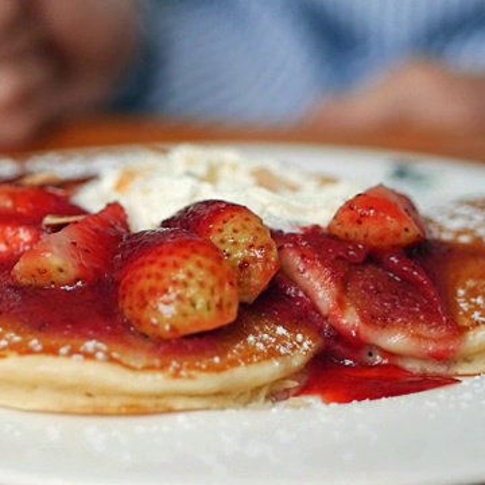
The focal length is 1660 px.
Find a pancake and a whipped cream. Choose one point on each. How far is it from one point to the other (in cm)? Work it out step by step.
Pancake: at (99, 354), depth ≈ 38.7 cm
Whipped cream: at (217, 181), depth ≈ 47.3 cm
Offset across the image ≈ 5.3 cm
Depth offset = 47.3 - 38.7 = 8.6 cm
Straight-line distance = √(offset across the image² + depth offset²) = √(5.3² + 8.6²) = 10.1 cm
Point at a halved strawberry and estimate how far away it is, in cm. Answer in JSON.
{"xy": [371, 297], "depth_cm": 41.5}
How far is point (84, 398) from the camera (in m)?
0.388
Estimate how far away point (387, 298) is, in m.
0.415
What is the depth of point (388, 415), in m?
0.376
